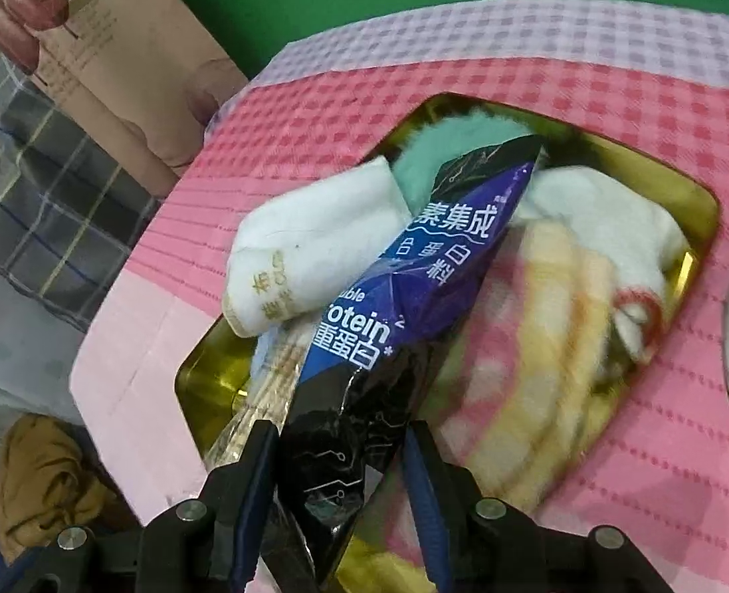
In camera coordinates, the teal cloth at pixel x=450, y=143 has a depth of 0.18 metres.
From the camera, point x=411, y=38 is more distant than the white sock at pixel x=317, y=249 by 0.23 metres.
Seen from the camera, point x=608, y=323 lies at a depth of 0.11 metres.
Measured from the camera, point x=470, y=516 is 0.07 metres away.
